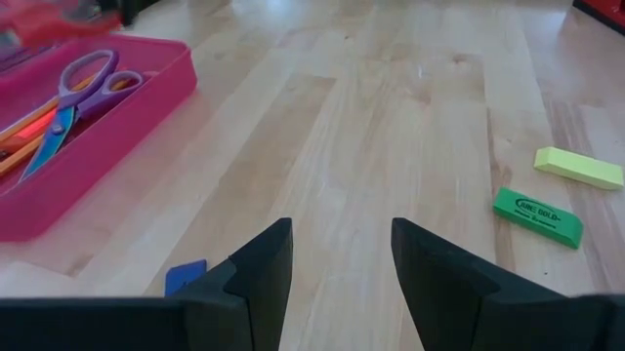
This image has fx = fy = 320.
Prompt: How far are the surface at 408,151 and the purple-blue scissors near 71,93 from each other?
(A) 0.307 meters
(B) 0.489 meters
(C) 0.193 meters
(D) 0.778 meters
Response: (A)

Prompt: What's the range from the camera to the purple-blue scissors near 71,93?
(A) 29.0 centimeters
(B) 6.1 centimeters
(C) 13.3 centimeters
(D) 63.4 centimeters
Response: (A)

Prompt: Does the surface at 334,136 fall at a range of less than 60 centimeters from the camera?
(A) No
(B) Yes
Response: (B)

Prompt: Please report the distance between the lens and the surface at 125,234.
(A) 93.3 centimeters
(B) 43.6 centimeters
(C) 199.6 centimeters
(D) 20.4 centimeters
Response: (D)

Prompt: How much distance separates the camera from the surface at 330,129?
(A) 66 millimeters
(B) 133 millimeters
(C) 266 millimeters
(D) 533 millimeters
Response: (C)

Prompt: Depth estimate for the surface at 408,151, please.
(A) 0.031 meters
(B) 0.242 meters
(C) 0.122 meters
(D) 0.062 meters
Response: (B)

